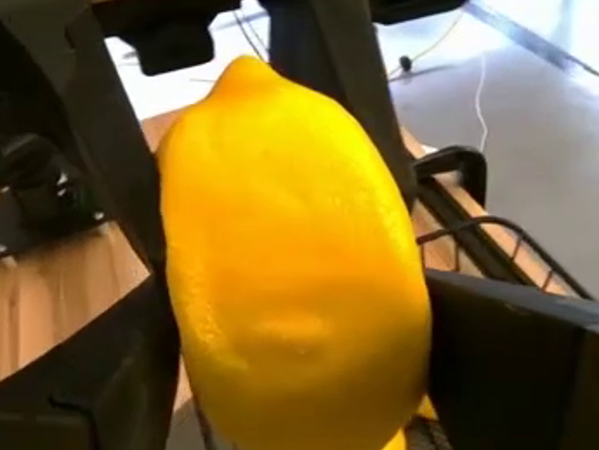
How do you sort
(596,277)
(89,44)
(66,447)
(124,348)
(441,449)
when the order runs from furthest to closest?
(596,277) > (441,449) > (89,44) > (124,348) > (66,447)

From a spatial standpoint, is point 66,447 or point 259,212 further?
point 259,212

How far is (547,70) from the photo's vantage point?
2360 mm

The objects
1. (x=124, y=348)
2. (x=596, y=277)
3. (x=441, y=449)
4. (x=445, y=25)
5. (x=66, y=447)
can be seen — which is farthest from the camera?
(x=445, y=25)

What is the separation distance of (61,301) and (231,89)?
20.19 inches

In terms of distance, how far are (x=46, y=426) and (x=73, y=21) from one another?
0.09m

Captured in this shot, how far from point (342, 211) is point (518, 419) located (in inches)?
1.37

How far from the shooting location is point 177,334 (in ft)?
0.30

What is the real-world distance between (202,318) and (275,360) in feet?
0.04

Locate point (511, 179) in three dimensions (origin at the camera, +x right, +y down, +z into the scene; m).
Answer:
(0.682, -0.150, 1.908)

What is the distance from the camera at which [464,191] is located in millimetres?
578

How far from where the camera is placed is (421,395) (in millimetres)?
94

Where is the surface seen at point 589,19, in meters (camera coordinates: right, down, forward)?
(1.299, -0.928, 2.627)

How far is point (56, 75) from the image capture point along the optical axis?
107 millimetres

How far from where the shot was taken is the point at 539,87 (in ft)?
7.46

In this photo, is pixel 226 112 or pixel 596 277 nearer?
pixel 226 112

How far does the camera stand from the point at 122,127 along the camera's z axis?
0.11m

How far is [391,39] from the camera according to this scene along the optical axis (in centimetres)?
270.3

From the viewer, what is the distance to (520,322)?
75 mm

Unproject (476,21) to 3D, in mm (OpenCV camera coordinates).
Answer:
(838, -974, 2738)

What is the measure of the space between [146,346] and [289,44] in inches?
3.32

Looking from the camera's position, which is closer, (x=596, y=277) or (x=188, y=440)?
(x=188, y=440)

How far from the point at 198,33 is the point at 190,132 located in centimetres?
7.7
